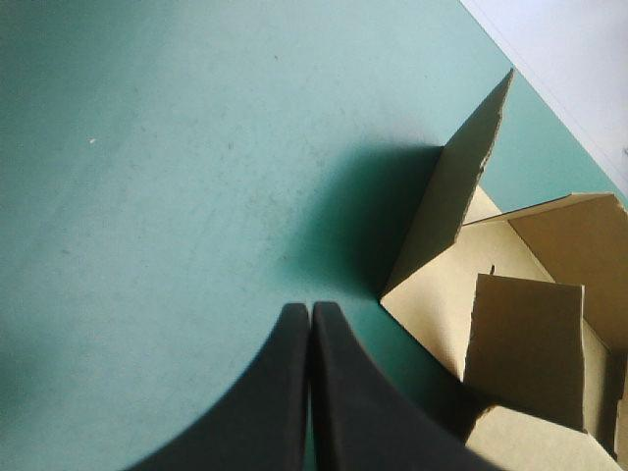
Q: In this picture, how far from the camera is point [408, 222]? Use inches.
A: Estimated at 16.3 inches.
Q: What's the depth of point [79, 133] in this frame? Use inches.
A: Close to 10.1 inches.
Q: Point [387, 22] or point [571, 177], which one's closer?
A: The nearer one is point [387, 22].
Q: I'd like the distance from the camera to point [268, 444]. Use inches.
A: Close to 2.5 inches.
Q: How far does point [166, 76] lie from the point of view of this shot? Use inches.
A: About 11.7 inches.
